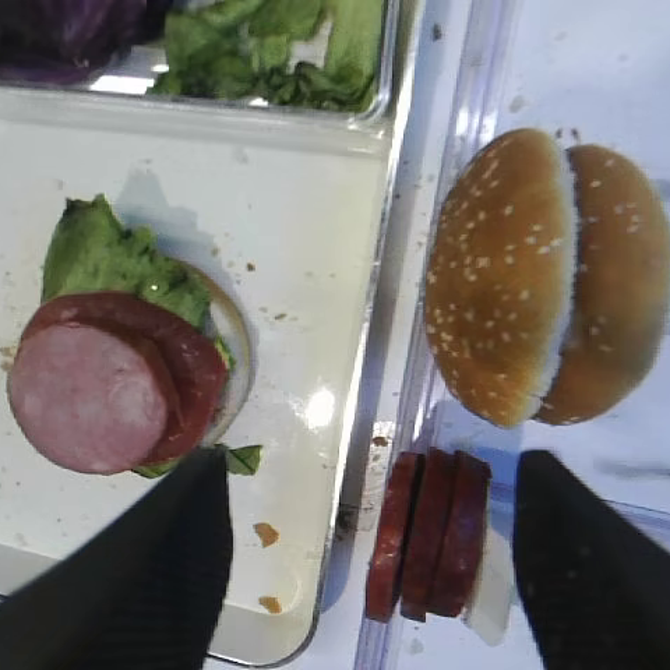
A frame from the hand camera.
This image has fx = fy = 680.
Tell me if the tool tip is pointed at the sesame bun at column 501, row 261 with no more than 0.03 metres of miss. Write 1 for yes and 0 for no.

0

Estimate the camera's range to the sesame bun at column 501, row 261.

Around 0.189 metres

